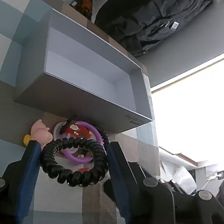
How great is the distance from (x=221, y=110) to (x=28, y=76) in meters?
0.83

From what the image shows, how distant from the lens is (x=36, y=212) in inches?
6.30

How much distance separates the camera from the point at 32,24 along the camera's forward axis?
23.9cm

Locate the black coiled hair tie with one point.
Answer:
(73, 161)

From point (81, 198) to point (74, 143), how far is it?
0.12m

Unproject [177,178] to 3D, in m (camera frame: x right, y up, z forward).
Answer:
(0.540, -0.530, 1.405)

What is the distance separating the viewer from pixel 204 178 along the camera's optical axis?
1726 mm

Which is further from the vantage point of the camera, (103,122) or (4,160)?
(103,122)

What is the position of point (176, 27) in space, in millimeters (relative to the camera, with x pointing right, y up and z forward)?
(221, 264, 555)

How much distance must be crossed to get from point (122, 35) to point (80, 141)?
548 millimetres

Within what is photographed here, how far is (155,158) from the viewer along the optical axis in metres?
0.39

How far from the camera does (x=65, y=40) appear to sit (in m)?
0.24

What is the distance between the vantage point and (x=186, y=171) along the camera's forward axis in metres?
1.45

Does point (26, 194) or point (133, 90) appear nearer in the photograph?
point (26, 194)

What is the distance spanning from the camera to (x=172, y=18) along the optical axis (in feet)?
1.69

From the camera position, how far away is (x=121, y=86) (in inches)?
13.06

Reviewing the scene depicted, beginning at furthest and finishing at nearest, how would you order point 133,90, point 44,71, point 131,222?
1. point 133,90
2. point 44,71
3. point 131,222

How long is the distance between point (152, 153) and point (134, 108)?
0.13m
